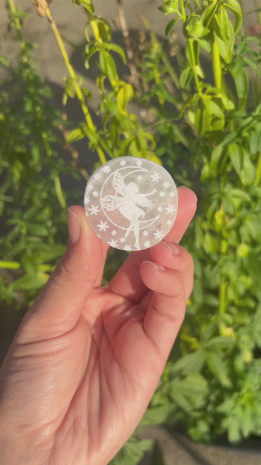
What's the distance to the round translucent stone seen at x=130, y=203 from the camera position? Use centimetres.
The depth of the round translucent stone seen at x=130, y=203 is 26.1 cm.
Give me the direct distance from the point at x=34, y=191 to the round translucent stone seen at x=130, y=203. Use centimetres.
The Euclidean distance from the point at x=34, y=191 to the round translucent stone seen at x=130, y=203 measures 10.7 cm.
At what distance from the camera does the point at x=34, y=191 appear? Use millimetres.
The point at x=34, y=191 has a depth from the camera of 352 mm.
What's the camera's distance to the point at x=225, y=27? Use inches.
From the lens, the point at x=225, y=27 is about 9.4 in away.
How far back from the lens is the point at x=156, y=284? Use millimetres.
The point at x=156, y=284 has a depth from the camera of 254 mm.
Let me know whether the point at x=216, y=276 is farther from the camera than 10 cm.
yes
